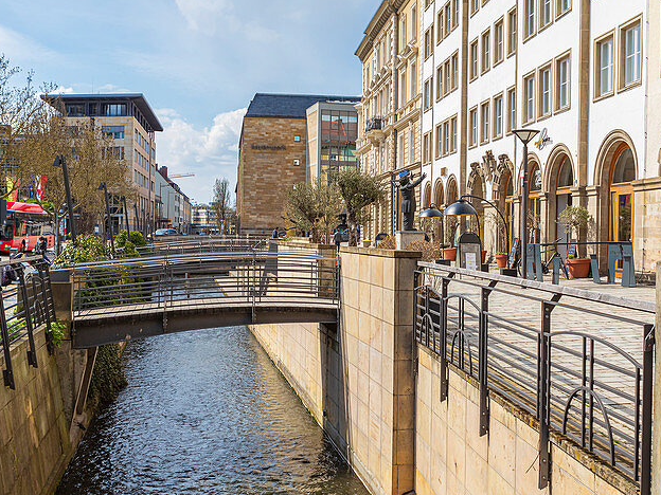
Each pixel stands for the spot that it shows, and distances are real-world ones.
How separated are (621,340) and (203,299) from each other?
30.8 feet

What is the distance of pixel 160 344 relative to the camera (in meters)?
28.4

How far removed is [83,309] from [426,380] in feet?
27.6

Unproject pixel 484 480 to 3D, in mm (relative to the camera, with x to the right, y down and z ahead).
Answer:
(1576, 2379, 7189)

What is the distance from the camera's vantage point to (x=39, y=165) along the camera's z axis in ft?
99.6

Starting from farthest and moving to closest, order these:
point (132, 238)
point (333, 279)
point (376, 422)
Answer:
1. point (132, 238)
2. point (333, 279)
3. point (376, 422)

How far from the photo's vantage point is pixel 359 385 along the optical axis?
12.0 metres

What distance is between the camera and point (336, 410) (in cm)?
1400

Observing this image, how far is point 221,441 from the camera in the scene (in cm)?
1489

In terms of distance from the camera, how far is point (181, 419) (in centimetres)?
1652

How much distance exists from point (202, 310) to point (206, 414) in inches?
137

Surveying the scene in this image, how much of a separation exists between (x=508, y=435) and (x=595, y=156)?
17162 millimetres

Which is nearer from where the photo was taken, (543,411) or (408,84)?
(543,411)

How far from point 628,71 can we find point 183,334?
66.5ft

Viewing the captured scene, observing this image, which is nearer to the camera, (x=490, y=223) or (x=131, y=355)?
(x=131, y=355)

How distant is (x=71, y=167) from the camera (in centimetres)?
4330

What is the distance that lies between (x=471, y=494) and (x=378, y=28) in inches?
2032

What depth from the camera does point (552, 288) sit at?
16.2 feet

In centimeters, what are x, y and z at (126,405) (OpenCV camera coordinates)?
(-495, 388, 1806)

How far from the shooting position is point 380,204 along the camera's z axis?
2082 inches

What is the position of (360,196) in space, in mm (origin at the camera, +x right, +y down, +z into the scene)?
(1881, -3115, 43225)

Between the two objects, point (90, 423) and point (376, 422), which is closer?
point (376, 422)

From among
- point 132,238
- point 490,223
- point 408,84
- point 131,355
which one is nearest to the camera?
point 131,355
